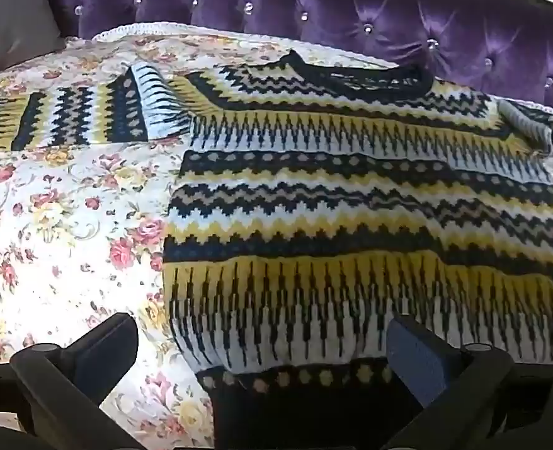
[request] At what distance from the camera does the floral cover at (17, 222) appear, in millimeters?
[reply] It's about 369 mm away.
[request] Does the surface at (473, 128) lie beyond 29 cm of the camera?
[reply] yep
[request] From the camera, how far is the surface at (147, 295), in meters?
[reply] Depth: 0.337 m.
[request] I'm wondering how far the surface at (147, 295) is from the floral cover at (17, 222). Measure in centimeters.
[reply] roughly 14.6 cm
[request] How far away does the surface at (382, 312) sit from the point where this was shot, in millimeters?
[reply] 312 mm from the camera.
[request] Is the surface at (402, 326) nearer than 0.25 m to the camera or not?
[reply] yep
